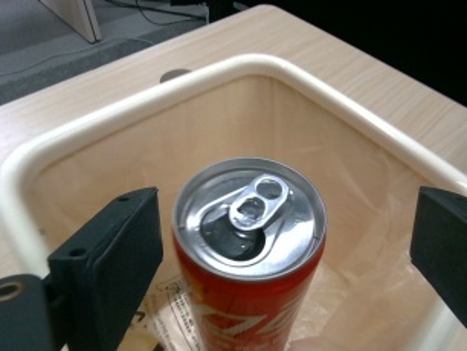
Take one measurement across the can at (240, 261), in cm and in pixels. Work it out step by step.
Actual size ≈ 4.7 cm
Endpoints: (179, 261), (318, 261)
Size in the image = 318 − 179 = 139 px
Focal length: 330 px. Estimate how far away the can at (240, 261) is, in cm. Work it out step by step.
Distance = focal length × actual size ÷ size in the image = 330 × 4.7 ÷ 139 = 11.2 cm
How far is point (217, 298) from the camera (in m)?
0.11
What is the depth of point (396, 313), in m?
0.14
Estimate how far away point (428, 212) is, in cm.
9.1
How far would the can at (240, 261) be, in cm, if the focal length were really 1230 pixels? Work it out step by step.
Distance = focal length × actual size ÷ size in the image = 1230 × 4.7 ÷ 139 = 41.6 cm
